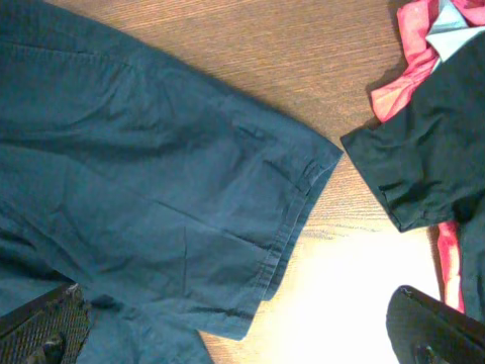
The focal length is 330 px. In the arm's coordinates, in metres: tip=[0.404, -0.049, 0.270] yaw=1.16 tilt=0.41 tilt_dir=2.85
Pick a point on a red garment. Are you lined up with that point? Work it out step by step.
Red garment: at (417, 61)
Going straight down, the gripper lands at: (250, 207)
Gap right in the image ≈ 0.177 m
Gap up in the image ≈ 0.158 m
Image right, in the arm's axes = (cos(yaw), sin(yaw)) = (cos(1.16), sin(1.16)) = (0.399, 0.917)
Image up, in the arm's axes = (-sin(yaw), cos(yaw)) = (-0.917, 0.399)
Move = gap right × image right + gap up × image up = 0.177 × (0.399, 0.917) + 0.158 × (-0.917, 0.399) = (-0.074, 0.225) m
New position = tip + move = (0.404, -0.049) + (-0.074, 0.225) = (0.330, 0.176) m
Distance to move = √((-0.074)² + 0.225²) = 0.237 m
Lined up (within 0.02 m)? 0.237 ≥ 0.02, so no
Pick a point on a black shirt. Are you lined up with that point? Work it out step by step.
Black shirt: at (482, 120)
Going straight down, the gripper lands at: (250, 207)
Gap right in the image ≈ 0.241 m
Gap up in the image ≈ 0.094 m
Image right, in the arm's axes = (cos(yaw), sin(yaw)) = (cos(1.16), sin(1.16)) = (0.399, 0.917)
Image up, in the arm's axes = (-sin(yaw), cos(yaw)) = (-0.917, 0.399)
Move = gap right × image right + gap up × image up = 0.241 × (0.399, 0.917) + 0.094 × (-0.917, 0.399) = (0.010, 0.259) m
New position = tip + move = (0.404, -0.049) + (0.010, 0.259) = (0.414, 0.210) m
Distance to move = √(0.010² + 0.259²) = 0.259 m
Lined up (within 0.02 m)? 0.259 ≥ 0.02, so no
